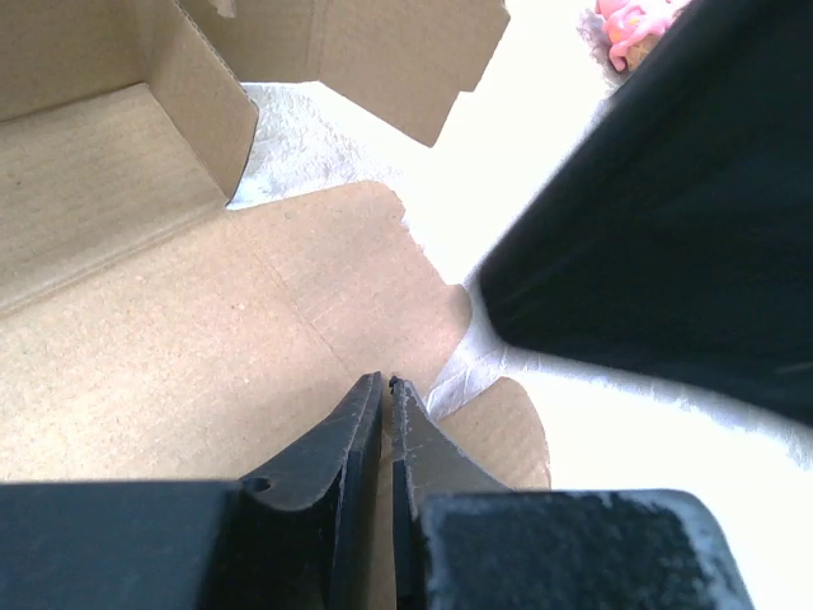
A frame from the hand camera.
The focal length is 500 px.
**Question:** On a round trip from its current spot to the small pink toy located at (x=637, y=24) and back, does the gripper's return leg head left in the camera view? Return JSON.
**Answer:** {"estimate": "yes"}

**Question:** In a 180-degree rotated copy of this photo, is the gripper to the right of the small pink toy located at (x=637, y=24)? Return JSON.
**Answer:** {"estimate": "yes"}

